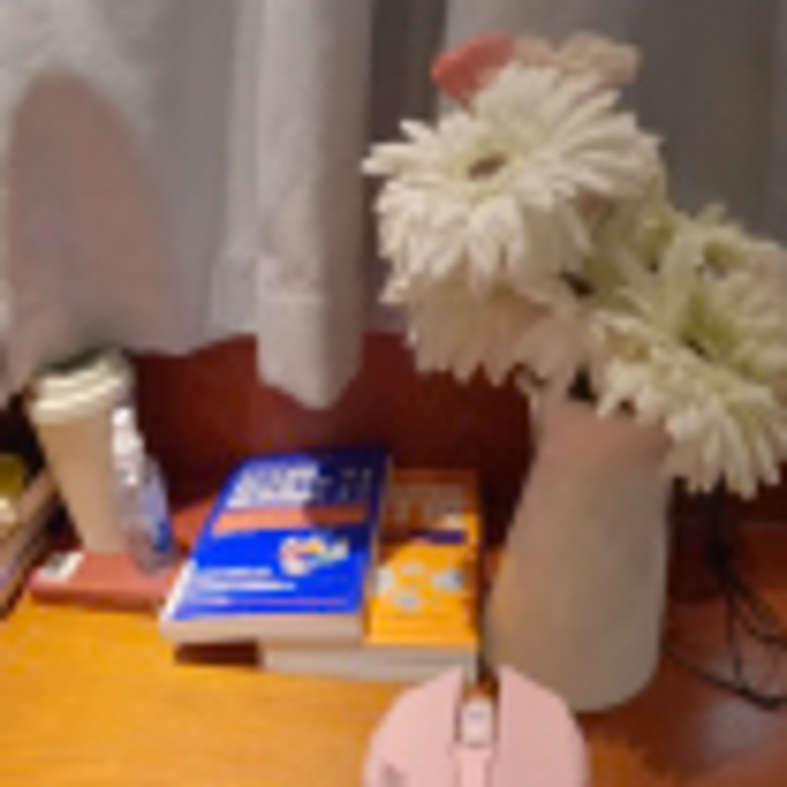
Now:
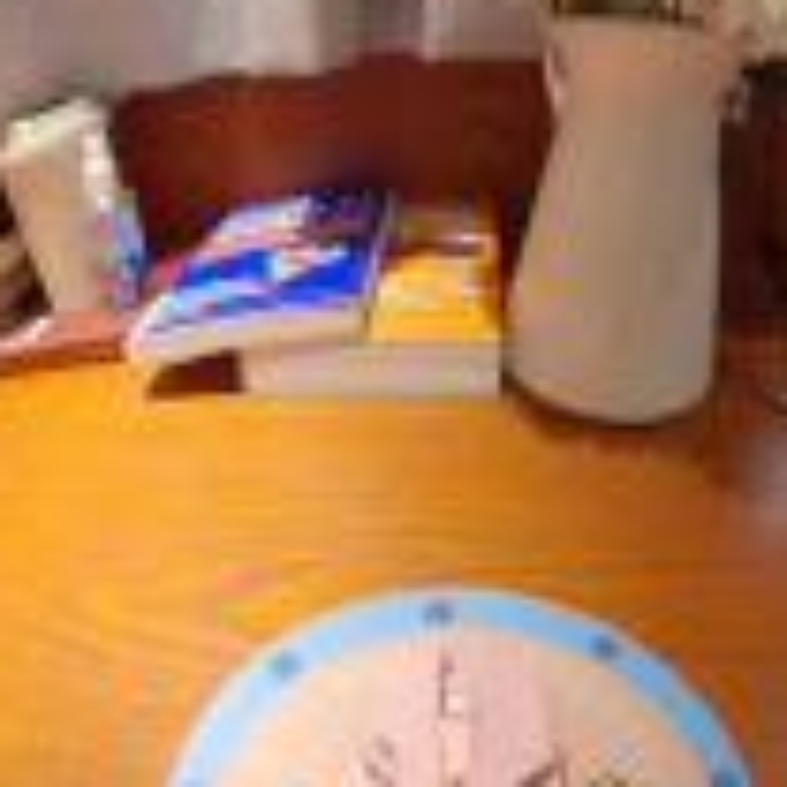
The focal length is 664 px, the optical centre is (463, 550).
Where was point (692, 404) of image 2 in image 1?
[639, 691]
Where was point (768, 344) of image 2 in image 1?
[712, 615]
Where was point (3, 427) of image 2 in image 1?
[43, 657]
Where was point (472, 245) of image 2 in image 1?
[458, 532]
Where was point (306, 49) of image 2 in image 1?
[313, 384]
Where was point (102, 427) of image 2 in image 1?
[137, 684]
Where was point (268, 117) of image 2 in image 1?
hidden
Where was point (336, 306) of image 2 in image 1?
[342, 615]
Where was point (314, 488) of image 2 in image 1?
[324, 770]
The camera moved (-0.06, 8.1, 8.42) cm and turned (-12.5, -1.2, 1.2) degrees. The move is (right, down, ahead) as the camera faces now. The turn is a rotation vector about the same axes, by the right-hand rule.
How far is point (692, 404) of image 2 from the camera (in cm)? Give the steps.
In image 1: (639, 691)
Lens distortion: too large to triangulate
Estimated depth ≈ 37.0 cm
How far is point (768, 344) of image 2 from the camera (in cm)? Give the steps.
In image 1: (712, 615)
Lens distortion: too large to triangulate
Estimated depth ≈ 42.3 cm
